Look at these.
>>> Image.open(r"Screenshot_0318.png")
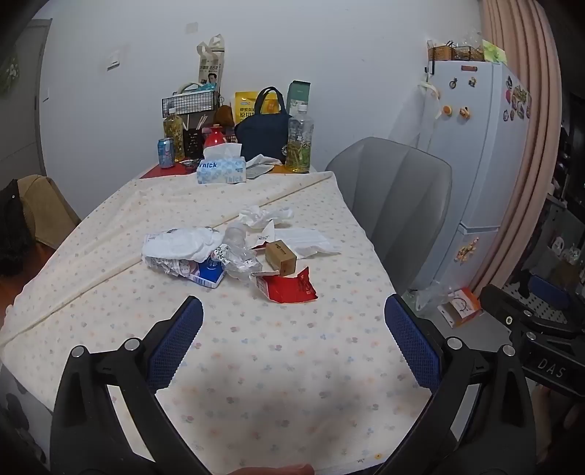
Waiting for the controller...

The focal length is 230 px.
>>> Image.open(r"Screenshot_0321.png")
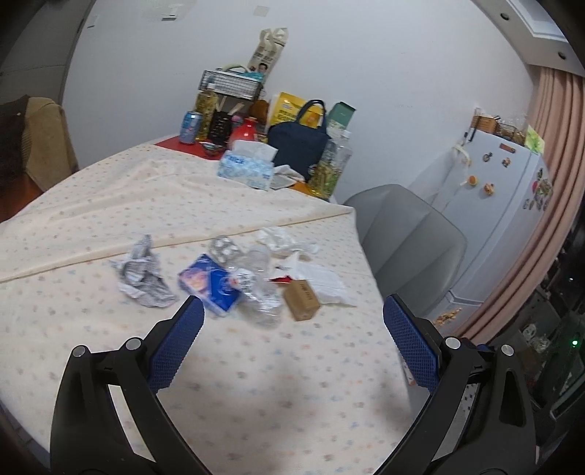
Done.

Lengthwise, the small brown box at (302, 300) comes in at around 55 mm.
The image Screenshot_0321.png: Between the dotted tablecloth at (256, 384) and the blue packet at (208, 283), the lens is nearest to the dotted tablecloth.
